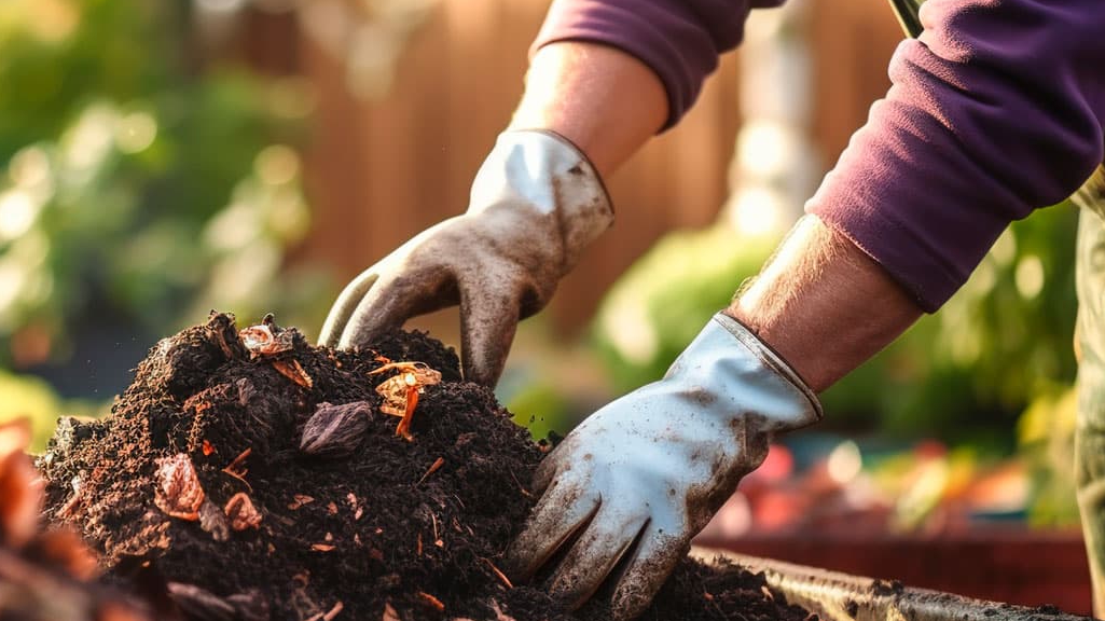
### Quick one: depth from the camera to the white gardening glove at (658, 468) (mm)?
The camera is 1003 millimeters from the white gardening glove at (658, 468).

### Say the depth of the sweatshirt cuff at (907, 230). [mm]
Around 953 millimeters.

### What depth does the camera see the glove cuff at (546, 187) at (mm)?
1190 millimeters, roughly.

